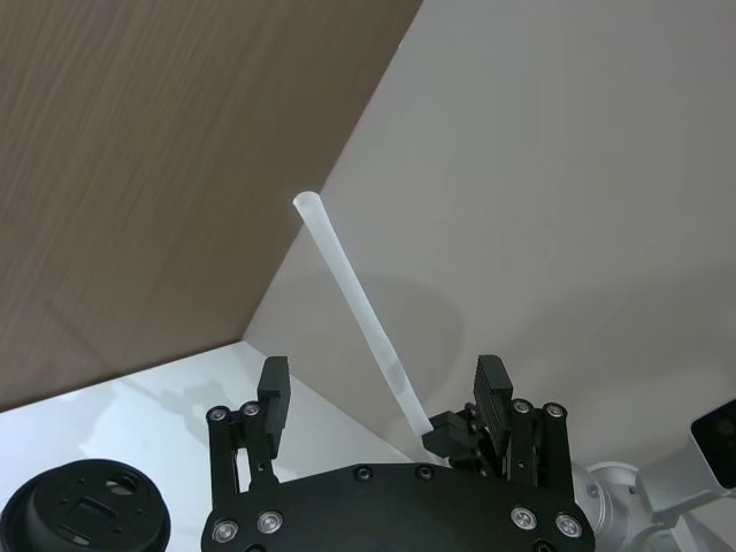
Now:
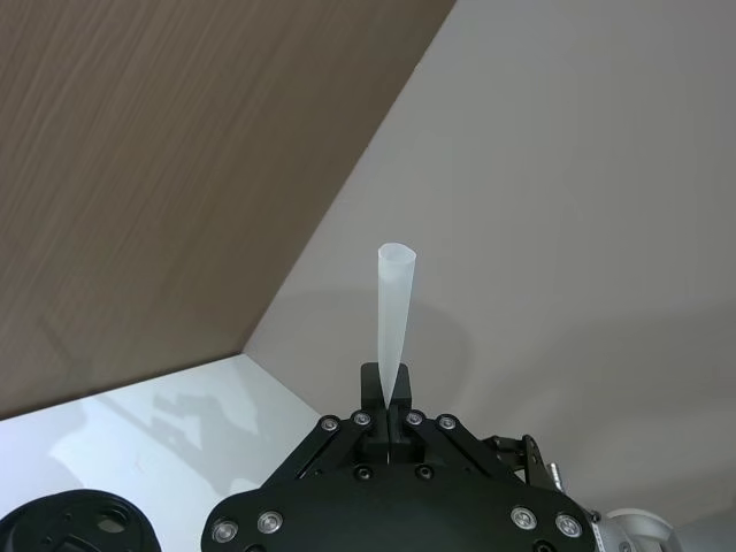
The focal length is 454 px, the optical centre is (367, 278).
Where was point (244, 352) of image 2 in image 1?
[243, 339]
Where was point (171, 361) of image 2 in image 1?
[173, 350]
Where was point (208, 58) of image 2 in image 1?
[184, 54]
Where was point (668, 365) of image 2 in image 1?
[651, 327]
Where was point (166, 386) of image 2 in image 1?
[169, 374]
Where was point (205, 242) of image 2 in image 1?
[196, 232]
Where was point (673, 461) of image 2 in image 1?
[659, 419]
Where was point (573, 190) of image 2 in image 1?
[551, 163]
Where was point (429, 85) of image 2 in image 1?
[407, 68]
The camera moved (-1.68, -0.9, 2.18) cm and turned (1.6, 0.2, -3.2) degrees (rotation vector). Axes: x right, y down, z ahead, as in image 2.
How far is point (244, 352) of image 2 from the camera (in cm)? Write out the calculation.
Match in image 1: (243, 339)
Lens distortion: small
Without the rotation = (243, 339) rotated by (-1.6, -0.2, 3.2) degrees = (237, 345)
Shift in x = 237 - 244 = -7 px, too small to triangulate
Depth ≈ 80.0 cm
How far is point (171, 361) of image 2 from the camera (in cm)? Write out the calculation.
Match in image 1: (173, 350)
Lens distortion: small
Without the rotation = (173, 350) rotated by (-1.6, -0.2, 3.2) degrees = (166, 352)
Shift in y = 352 - 361 = -9 px, too small to triangulate
Depth ≈ 61.3 cm
